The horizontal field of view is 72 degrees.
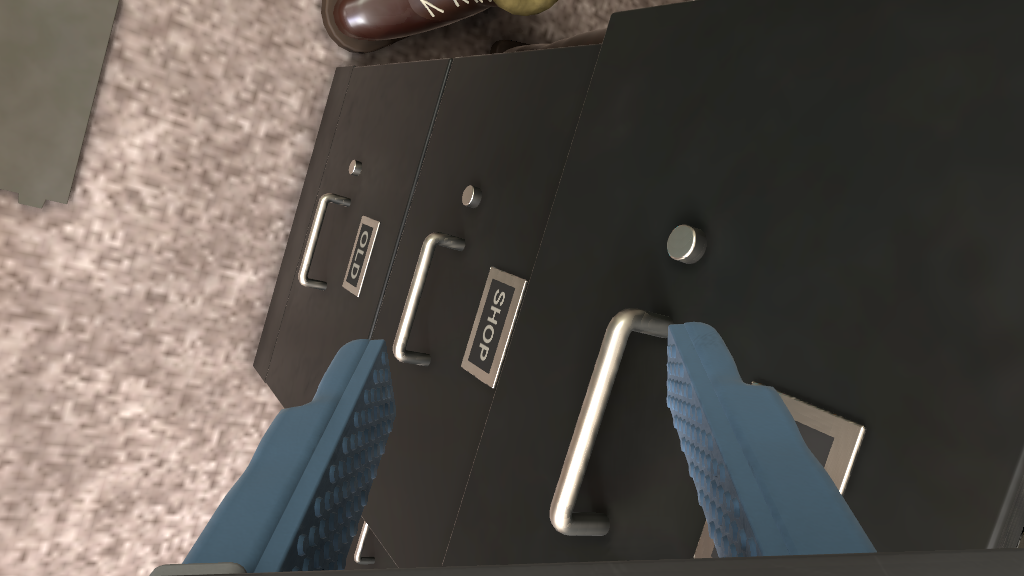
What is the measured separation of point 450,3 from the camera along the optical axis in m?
0.96

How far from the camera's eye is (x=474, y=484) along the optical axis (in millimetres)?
457

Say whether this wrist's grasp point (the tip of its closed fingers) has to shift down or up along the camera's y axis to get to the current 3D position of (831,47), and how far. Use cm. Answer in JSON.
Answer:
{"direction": "up", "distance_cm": 12.3}

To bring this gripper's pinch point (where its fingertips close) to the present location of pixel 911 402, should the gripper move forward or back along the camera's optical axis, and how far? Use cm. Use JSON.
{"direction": "forward", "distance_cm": 8.9}

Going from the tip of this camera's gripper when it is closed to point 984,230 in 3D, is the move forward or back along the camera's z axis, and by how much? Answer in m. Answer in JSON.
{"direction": "forward", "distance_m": 0.082}

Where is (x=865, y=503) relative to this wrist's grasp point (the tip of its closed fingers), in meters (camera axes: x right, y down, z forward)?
(0.124, 0.059, 0.095)

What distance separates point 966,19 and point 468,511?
367 mm

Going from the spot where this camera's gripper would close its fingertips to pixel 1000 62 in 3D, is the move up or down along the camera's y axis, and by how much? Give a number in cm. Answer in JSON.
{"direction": "up", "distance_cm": 9.8}

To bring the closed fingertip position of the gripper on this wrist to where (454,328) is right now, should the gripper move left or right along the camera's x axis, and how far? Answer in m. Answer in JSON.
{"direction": "left", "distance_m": 0.052}

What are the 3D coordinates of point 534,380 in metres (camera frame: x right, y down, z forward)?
(0.014, 0.056, 0.429)

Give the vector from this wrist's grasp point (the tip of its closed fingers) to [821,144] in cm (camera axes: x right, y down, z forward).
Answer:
(12.8, -8.0, 14.0)

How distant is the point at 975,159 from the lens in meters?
0.25

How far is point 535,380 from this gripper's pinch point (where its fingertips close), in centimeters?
26.8

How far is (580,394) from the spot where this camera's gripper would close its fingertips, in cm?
23.6

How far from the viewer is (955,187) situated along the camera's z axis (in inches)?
10.04

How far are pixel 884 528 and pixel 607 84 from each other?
28.4cm

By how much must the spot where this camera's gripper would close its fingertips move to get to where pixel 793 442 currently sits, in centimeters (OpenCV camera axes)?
(4.1, 0.6, -5.1)

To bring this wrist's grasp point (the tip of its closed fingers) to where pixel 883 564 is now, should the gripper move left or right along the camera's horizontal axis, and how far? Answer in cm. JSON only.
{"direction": "right", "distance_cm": 3.3}

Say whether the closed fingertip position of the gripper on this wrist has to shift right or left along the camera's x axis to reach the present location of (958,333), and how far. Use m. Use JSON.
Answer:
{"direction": "right", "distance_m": 0.150}

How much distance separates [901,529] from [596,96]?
28.9 cm
